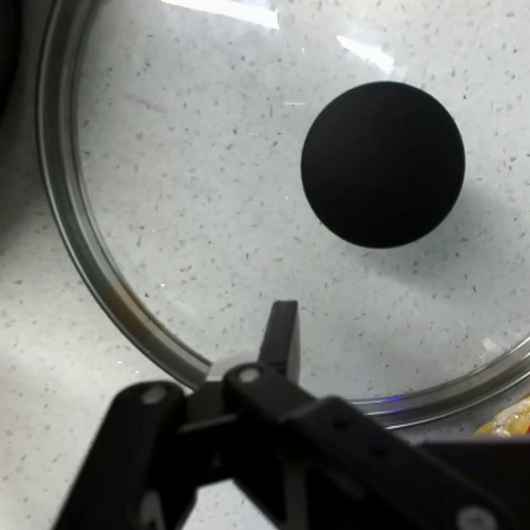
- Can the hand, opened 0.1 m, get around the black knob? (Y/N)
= Y
